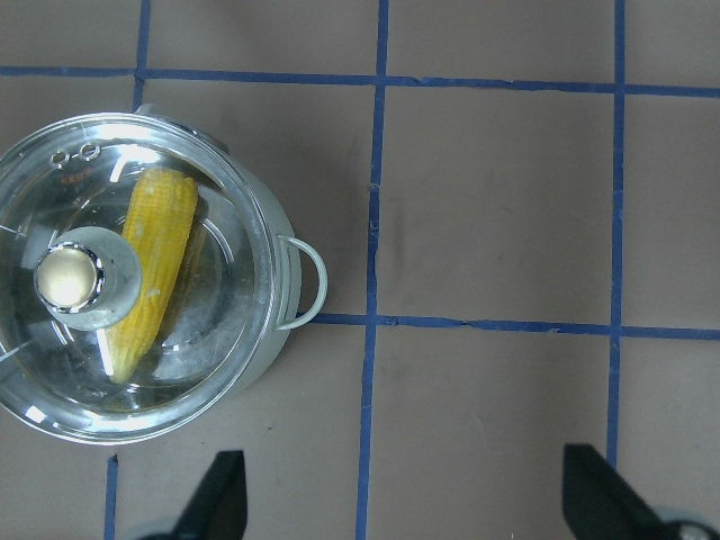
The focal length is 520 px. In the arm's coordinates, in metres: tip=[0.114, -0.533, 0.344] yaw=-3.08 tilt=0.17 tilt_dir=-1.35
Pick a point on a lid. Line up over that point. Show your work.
Lid: pixel (93, 233)
Where the gripper would land: (386, 356)
Error right in the picture ≈ -0.195 m
Error up in the picture ≈ 0.100 m
Picture right, in the arm's axes = (cos(yaw), sin(yaw)) = (cos(-3.08), sin(-3.08)) = (-0.998, -0.062)
Picture up, in the arm's axes = (-sin(yaw), cos(yaw)) = (0.062, -0.998)
Move = error right × picture right + error up × picture up = -0.195 × (-0.998, -0.062) + 0.100 × (0.062, -0.998) = (0.201, -0.088) m
Goal = tip + move = (0.114, -0.533) + (0.201, -0.088) = (0.315, -0.621) m
Length of the move = √(0.201² + (-0.088)²) = 0.219 m
Already lined up (within 0.02 m)? 0.219 ≥ 0.02, so no
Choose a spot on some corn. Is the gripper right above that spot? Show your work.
Corn: pixel (163, 201)
Where the gripper would land: (386, 356)
Error right in the picture ≈ -0.179 m
Error up in the picture ≈ 0.135 m
Picture right, in the arm's axes = (cos(yaw), sin(yaw)) = (cos(-3.08), sin(-3.08)) = (-0.998, -0.062)
Picture up, in the arm's axes = (-sin(yaw), cos(yaw)) = (0.062, -0.998)
Move = error right × picture right + error up × picture up = -0.179 × (-0.998, -0.062) + 0.135 × (0.062, -0.998) = (0.187, -0.124) m
Goal = tip + move = (0.114, -0.533) + (0.187, -0.124) = (0.301, -0.657) m
Length of the move = √(0.187² + (-0.124)²) = 0.224 m
Lined up (within 0.02 m)? 0.224 ≥ 0.02, so no
